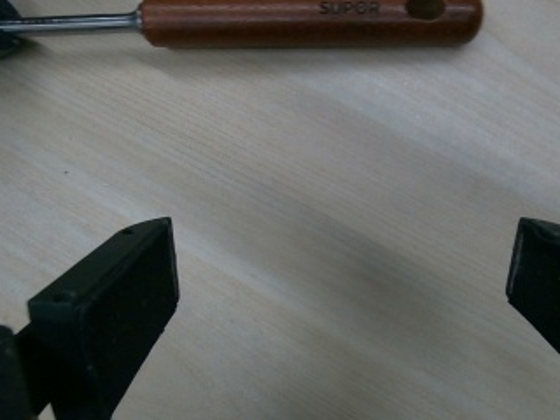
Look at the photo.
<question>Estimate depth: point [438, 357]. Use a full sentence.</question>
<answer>Point [438, 357] is at a depth of 143 mm.</answer>
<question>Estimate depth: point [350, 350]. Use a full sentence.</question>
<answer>Point [350, 350] is at a depth of 147 mm.</answer>
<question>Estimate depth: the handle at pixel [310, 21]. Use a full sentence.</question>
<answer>The handle at pixel [310, 21] is at a depth of 141 mm.</answer>
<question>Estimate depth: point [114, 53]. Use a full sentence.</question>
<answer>Point [114, 53] is at a depth of 166 mm.</answer>
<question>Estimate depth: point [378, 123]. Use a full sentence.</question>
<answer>Point [378, 123] is at a depth of 150 mm.</answer>
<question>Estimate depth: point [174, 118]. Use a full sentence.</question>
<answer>Point [174, 118] is at a depth of 161 mm.</answer>
